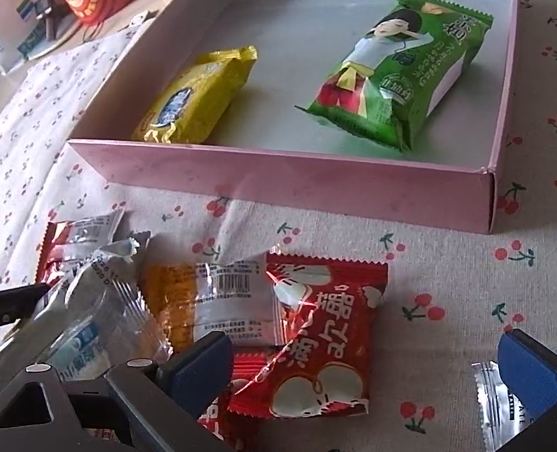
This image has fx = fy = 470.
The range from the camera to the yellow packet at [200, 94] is 27.4 centimeters.
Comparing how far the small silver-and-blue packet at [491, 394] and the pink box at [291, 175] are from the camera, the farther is the pink box.
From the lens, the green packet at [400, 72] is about 20.0 centimeters away.
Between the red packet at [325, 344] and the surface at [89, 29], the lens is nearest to the red packet at [325, 344].
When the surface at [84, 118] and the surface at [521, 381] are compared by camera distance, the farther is the surface at [84, 118].
